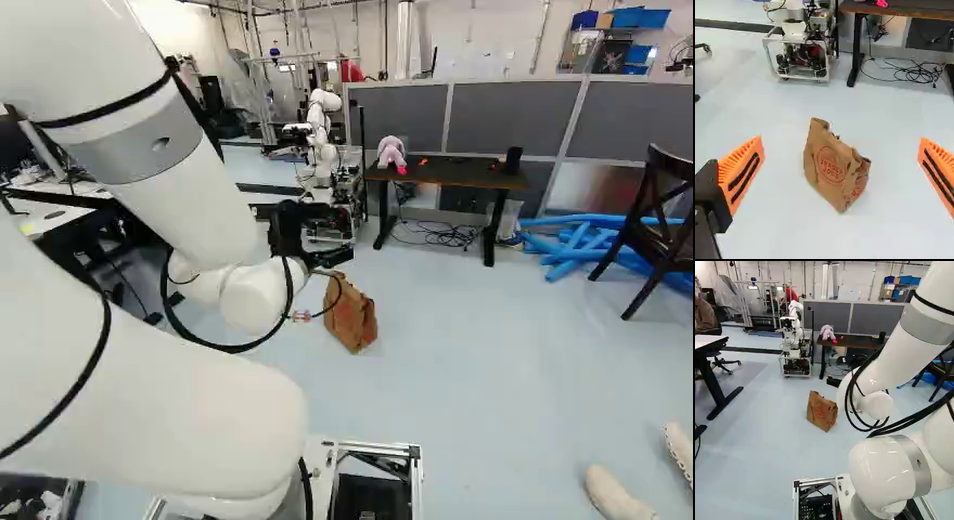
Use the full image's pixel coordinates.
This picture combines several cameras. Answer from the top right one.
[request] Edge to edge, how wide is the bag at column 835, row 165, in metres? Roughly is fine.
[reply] ~0.34 metres
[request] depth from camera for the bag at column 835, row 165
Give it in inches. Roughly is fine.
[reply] ~34 inches
